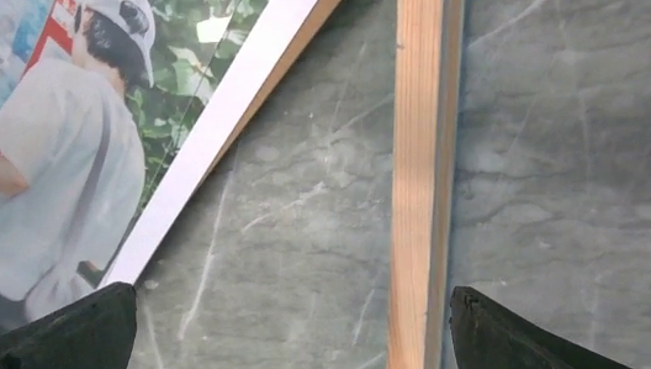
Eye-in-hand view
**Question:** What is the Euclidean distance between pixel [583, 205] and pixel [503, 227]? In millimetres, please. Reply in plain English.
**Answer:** Around 28 mm, point to point.

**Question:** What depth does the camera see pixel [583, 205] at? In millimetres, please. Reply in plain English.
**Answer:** 190 mm from the camera.

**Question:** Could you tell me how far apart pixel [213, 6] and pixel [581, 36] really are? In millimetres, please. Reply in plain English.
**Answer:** Around 122 mm, point to point.

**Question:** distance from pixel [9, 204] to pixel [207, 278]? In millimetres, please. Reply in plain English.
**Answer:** The distance is about 104 mm.

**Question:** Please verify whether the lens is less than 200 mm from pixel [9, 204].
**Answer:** no

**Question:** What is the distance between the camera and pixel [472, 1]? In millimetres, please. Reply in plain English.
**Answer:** The depth is 183 mm.

